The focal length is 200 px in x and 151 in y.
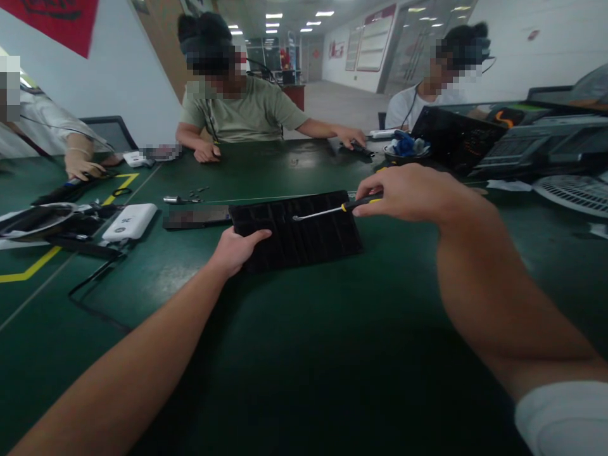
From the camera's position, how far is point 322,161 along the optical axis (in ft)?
2.895

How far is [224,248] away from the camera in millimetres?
318

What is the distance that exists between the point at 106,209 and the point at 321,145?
2.963 feet

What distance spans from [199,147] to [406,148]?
2.534 feet

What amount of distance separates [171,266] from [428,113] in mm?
1073

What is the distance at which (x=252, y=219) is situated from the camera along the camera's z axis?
0.357 m

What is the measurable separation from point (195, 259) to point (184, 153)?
0.762m

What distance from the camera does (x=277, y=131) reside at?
42.76 inches

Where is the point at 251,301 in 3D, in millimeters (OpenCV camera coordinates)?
(-86, 160, 318)

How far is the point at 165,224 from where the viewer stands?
45.9 cm

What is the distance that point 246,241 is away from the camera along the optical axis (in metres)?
0.330

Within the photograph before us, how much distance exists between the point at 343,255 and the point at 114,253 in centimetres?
47.6

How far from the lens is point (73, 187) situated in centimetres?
61.4

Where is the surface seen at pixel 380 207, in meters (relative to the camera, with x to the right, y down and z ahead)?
(0.093, -0.033, 0.248)

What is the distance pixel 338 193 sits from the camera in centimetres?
40.2

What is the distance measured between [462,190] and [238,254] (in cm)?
30.5

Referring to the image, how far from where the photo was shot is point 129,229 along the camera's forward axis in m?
0.429

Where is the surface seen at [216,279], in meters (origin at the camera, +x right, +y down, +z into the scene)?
(-0.133, 0.104, 0.293)
